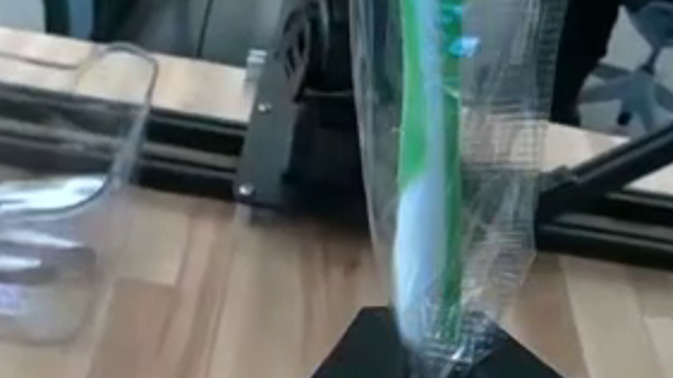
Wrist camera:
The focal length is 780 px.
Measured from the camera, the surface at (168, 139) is 58.5 cm away.
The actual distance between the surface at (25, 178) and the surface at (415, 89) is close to 48.7 cm.
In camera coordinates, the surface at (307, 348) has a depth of 46.0 cm.
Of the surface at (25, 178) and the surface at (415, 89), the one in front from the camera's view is the surface at (415, 89).
